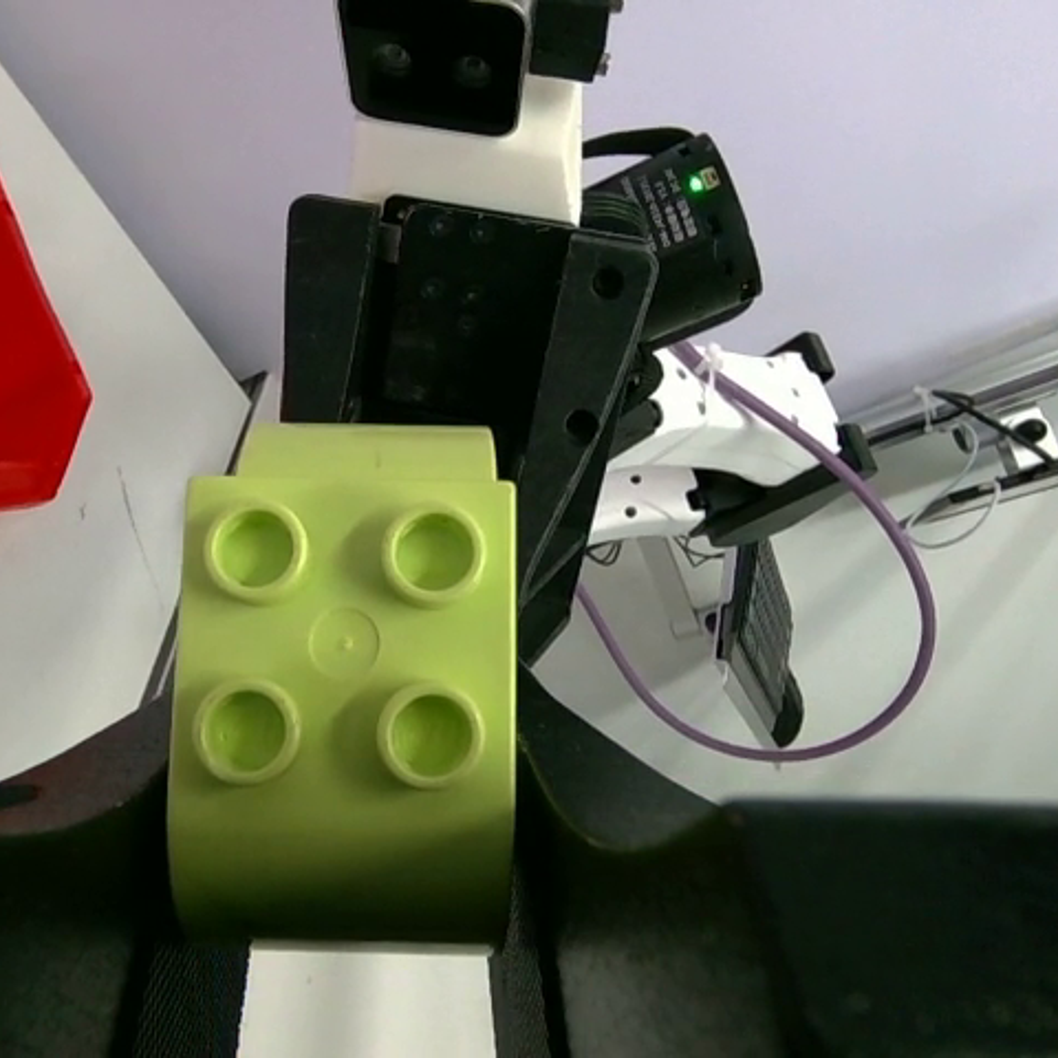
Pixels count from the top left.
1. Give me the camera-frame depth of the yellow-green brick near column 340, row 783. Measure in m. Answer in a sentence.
In this image, the depth of the yellow-green brick near column 340, row 783 is roughly 0.082 m.
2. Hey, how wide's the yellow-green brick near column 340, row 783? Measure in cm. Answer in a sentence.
The span of the yellow-green brick near column 340, row 783 from edge to edge is 3.2 cm.
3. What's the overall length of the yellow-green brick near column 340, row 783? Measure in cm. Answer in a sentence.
The physical length of the yellow-green brick near column 340, row 783 comes to roughly 5.7 cm.
